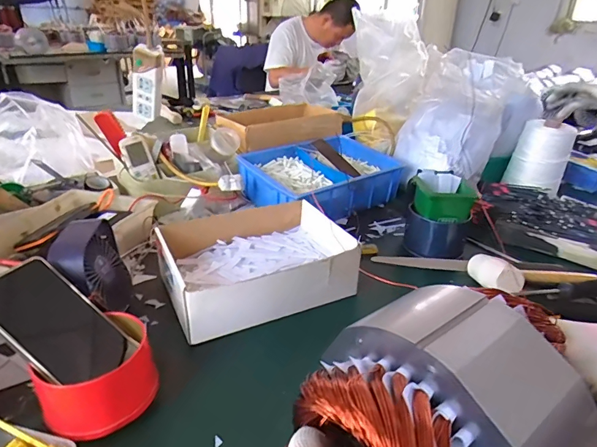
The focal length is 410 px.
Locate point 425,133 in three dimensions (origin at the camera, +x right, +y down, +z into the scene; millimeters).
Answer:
(267, -190, 863)

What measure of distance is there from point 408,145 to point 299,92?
74.3cm

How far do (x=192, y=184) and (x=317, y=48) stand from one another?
5.896ft

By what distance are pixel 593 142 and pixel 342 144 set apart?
3.124 feet

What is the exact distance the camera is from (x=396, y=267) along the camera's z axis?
65.2 cm

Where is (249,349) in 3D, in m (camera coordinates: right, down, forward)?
(-0.056, 0.145, 0.470)

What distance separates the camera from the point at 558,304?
550 millimetres

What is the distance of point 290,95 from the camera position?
5.259ft

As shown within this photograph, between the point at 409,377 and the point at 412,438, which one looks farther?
the point at 409,377

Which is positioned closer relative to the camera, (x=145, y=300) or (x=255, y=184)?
(x=145, y=300)

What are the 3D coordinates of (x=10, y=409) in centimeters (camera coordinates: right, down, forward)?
(-28.4, 18.3, 40.4)

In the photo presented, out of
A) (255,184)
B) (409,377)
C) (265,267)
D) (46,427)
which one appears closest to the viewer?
(409,377)

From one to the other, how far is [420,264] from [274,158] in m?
0.38

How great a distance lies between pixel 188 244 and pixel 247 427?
308 mm

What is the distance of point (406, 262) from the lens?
65.0cm

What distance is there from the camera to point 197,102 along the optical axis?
159.5cm

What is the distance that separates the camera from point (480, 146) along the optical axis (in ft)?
2.71

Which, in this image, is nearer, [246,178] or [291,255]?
[291,255]

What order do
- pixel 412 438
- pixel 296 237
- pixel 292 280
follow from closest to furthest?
pixel 412 438 < pixel 292 280 < pixel 296 237

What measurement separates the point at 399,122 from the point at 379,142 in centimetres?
8.1

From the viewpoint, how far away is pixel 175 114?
1438mm

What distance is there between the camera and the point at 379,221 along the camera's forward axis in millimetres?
791

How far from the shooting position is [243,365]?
45.4 centimetres
